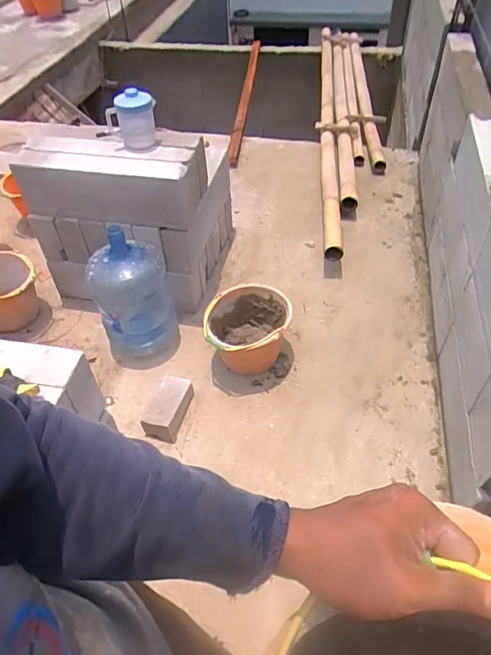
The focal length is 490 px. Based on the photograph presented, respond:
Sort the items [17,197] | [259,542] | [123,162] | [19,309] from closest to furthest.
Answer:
[259,542] → [123,162] → [19,309] → [17,197]

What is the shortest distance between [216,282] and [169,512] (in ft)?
5.951

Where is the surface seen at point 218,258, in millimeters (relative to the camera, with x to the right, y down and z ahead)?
(-121, -309, 2181)

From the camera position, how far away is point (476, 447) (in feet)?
4.134

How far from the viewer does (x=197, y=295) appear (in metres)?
1.940

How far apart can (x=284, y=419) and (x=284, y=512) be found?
1337mm

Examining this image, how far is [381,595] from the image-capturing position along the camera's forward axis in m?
0.307

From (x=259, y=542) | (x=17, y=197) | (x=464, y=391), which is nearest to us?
(x=259, y=542)

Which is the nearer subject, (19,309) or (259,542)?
(259,542)

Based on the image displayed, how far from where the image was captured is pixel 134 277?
1.581 metres

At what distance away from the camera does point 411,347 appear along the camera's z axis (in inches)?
72.07

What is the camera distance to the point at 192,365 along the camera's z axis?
1.793m

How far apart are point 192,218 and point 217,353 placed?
0.493 m

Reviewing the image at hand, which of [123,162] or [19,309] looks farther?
[19,309]

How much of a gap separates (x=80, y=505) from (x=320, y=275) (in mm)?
1873

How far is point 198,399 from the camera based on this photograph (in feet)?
5.579

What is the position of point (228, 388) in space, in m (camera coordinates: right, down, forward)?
(-0.060, 0.219, 1.738)

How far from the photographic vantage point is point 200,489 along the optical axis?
344 mm

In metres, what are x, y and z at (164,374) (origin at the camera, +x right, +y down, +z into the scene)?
(-0.294, 0.169, 1.770)

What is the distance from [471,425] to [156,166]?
124.4 centimetres

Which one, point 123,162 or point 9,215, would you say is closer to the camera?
point 123,162

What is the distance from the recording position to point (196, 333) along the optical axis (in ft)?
6.284

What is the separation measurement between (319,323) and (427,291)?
0.491m
